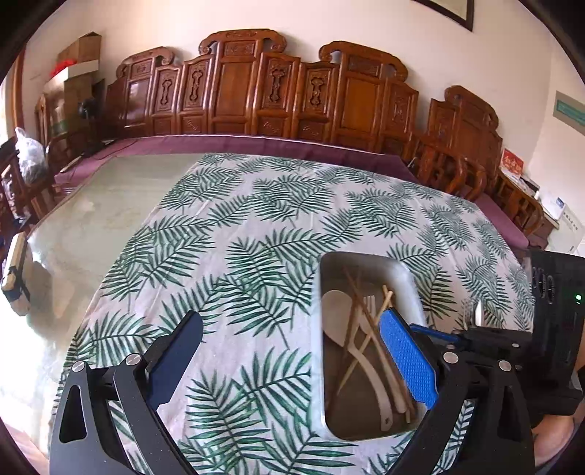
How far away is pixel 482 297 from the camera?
0.302m

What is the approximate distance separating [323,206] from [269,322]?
0.874 ft

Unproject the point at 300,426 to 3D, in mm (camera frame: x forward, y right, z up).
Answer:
(163, 8, -167)

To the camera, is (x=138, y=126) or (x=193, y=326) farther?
(x=138, y=126)

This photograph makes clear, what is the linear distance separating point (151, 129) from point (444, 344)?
1.614m

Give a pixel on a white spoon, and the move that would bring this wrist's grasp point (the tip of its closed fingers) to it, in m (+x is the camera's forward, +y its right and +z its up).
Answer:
(335, 314), offset (0.102, 0.047, -0.037)

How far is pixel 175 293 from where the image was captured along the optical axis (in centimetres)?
25.3

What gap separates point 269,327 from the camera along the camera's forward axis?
0.240 m

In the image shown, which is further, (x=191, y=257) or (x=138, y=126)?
(x=138, y=126)

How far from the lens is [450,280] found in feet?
1.064

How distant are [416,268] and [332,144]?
988 millimetres

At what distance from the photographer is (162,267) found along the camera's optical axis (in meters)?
0.279

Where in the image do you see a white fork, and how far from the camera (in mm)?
[371, 305], 253 mm

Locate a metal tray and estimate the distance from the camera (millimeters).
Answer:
(411, 281), 245 millimeters

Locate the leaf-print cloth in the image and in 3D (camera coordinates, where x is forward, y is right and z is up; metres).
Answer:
(255, 227), at (0.363, -0.059, 0.035)

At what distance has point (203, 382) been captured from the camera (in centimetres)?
18.3

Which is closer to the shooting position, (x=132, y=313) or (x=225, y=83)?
(x=132, y=313)

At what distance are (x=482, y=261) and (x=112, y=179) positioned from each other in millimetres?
960

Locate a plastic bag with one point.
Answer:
[29,154]

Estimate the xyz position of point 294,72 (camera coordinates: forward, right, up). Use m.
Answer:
(0.929, 0.015, 0.940)

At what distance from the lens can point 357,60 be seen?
0.858 m

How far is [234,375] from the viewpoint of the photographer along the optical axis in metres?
0.195
